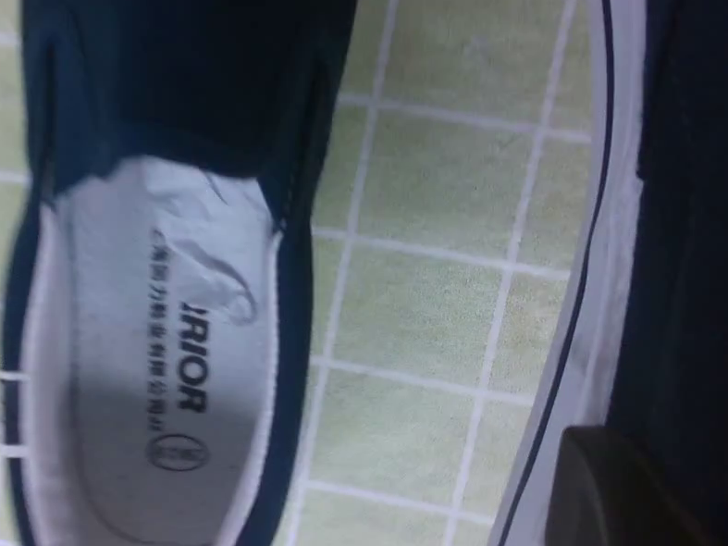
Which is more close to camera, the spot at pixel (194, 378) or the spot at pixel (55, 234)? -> the spot at pixel (55, 234)
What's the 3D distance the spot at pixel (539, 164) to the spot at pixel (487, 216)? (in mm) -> about 20 millimetres
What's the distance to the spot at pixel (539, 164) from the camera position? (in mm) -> about 244 millimetres
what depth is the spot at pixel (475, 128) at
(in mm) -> about 242 millimetres
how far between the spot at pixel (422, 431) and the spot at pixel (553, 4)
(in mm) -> about 129 millimetres
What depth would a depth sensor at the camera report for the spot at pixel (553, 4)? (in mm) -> about 237 millimetres
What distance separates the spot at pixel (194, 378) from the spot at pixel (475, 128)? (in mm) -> about 106 millimetres
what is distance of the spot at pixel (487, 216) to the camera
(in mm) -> about 246 millimetres
